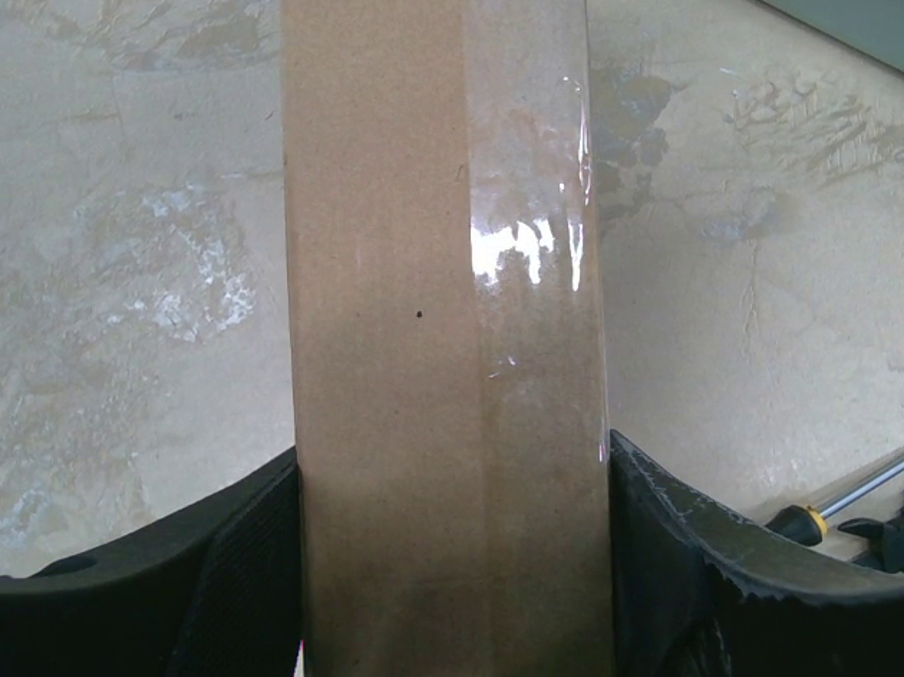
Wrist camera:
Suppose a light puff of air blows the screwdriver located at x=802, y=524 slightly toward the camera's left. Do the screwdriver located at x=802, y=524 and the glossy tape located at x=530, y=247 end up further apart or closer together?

closer together

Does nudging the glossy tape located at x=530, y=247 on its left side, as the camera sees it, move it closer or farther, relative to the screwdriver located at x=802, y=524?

closer

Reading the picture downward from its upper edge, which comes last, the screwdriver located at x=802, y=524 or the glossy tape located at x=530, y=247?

the screwdriver

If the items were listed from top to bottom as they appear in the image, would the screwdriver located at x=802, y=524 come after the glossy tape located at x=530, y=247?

yes

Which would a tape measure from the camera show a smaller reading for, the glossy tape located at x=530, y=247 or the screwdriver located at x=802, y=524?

the glossy tape

